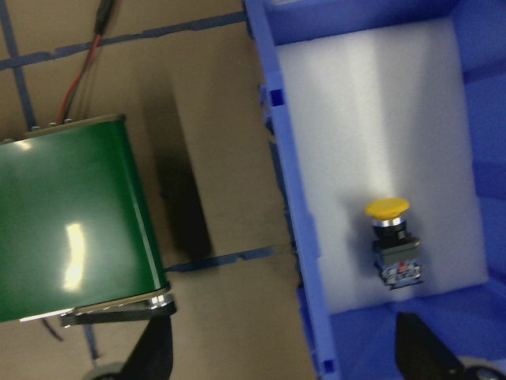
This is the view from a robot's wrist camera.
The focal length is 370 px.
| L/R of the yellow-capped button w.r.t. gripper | right |
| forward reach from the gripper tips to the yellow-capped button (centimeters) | 17 |
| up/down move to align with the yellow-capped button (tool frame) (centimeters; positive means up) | 2 |
